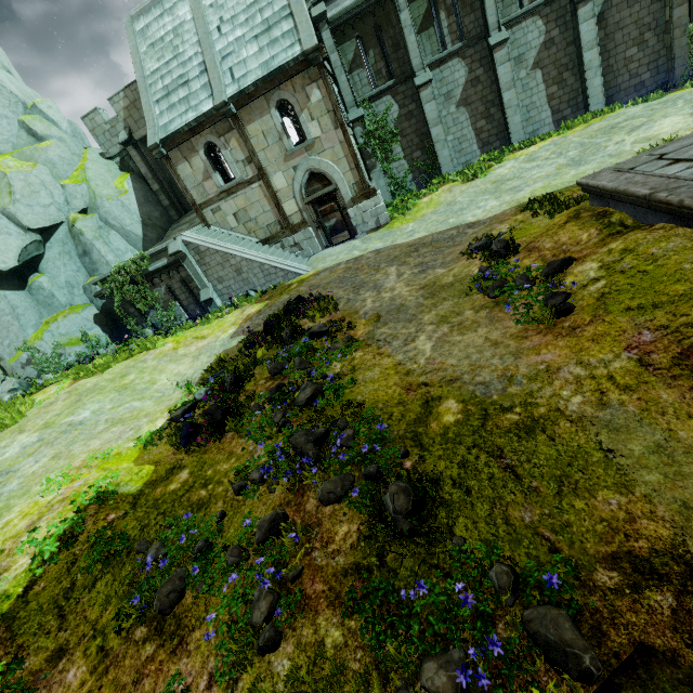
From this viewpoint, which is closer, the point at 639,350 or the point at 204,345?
the point at 639,350

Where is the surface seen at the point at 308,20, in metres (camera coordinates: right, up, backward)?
(-1.54, 13.12, -13.92)

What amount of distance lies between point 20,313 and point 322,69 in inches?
730

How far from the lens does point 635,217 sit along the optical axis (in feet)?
21.2

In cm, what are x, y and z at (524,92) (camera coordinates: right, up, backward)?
(908, 1295, -1767)

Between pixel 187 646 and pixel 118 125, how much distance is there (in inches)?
1017

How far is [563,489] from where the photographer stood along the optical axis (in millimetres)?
3543

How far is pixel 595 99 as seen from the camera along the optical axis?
17094mm

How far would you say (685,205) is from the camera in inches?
198

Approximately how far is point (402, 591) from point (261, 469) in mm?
2950

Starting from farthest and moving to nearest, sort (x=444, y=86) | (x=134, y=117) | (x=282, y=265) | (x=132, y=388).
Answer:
1. (x=134, y=117)
2. (x=444, y=86)
3. (x=282, y=265)
4. (x=132, y=388)

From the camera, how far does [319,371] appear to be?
753 centimetres

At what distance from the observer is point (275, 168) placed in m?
16.4

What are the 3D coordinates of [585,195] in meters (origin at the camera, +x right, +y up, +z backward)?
(5.79, 3.66, -8.40)

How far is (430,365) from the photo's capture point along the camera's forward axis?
6238mm

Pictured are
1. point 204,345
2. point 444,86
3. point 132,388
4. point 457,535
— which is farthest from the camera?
point 444,86

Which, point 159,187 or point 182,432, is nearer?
point 182,432

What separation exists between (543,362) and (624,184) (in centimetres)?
413

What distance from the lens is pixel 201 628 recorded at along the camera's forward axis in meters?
3.93

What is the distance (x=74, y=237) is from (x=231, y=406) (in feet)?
58.2

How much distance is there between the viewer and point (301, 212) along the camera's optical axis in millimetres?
17281

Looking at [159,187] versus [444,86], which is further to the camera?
[159,187]

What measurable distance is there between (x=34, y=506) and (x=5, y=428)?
6055 mm
